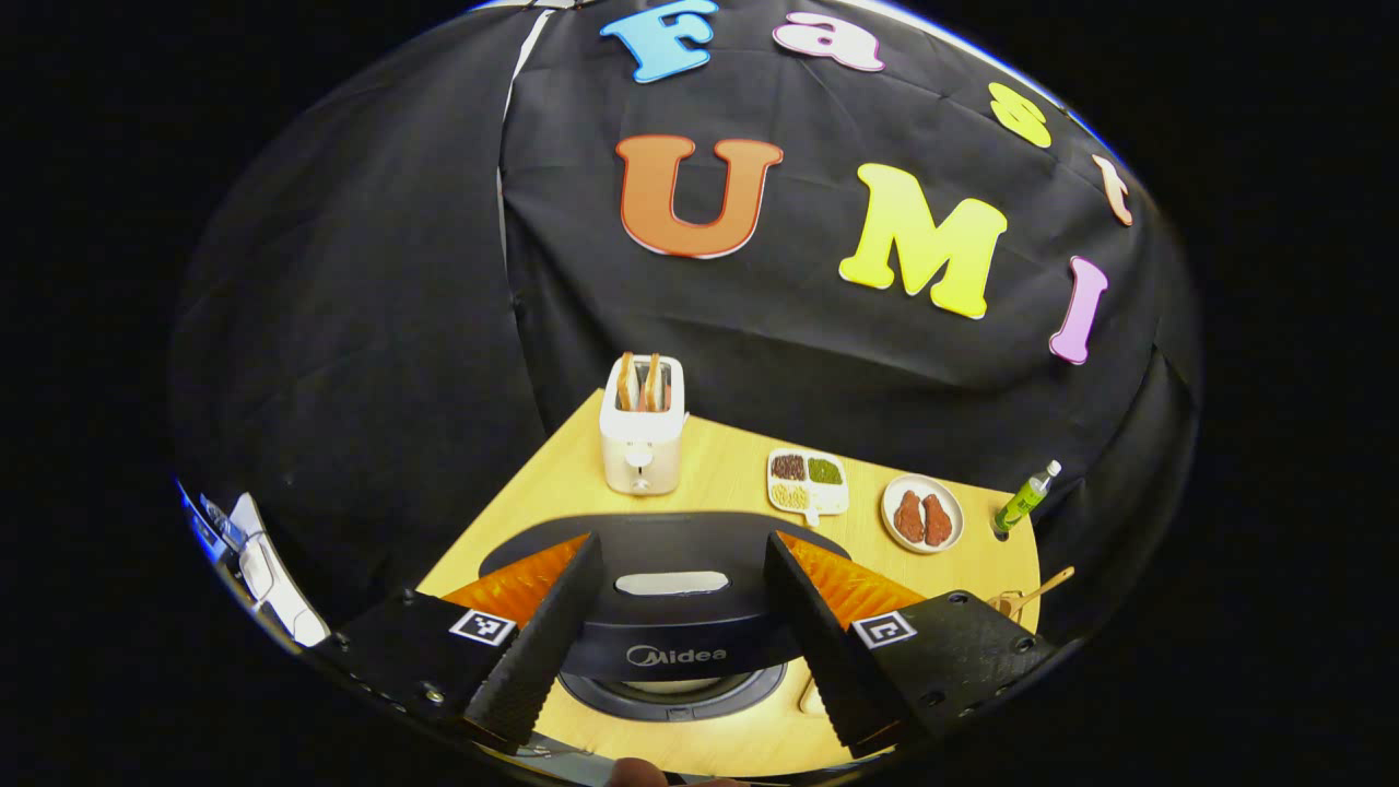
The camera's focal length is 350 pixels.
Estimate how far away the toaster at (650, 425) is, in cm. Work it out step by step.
Physical size ≈ 11.7 cm
Opposite edges: (599, 425), (684, 425)
Size in pixels = 684 - 599 = 85 px
Distance = focal length × physical size / size in pixels = 350 × 11.7 / 85 = 48.2 cm
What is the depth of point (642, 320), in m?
0.752
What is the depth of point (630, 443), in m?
0.453
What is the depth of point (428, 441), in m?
0.669
